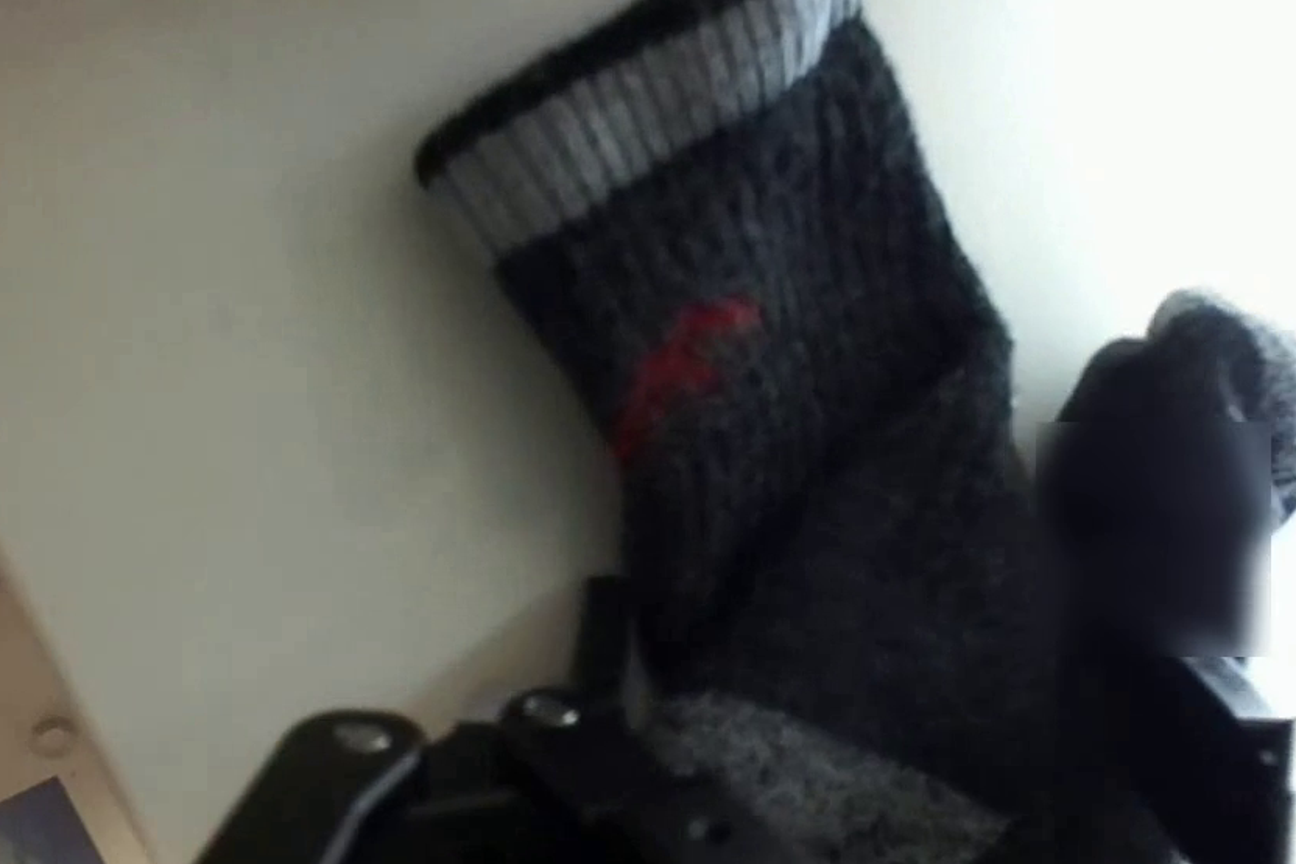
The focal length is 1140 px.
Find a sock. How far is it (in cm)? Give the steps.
Position in the image: (804, 287)
Edges: (619, 511), (1011, 346)
Apparent span = √((1011 − 619)² + (511 − 346)²) = 425 px
Physical span ≈ 5.9 cm
Depth = focal length × physical span / apparent span = 1140 × 5.9 / 425 = 15.8 cm
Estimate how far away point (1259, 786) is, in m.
0.128
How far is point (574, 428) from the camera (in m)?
0.151
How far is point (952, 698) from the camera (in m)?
0.154
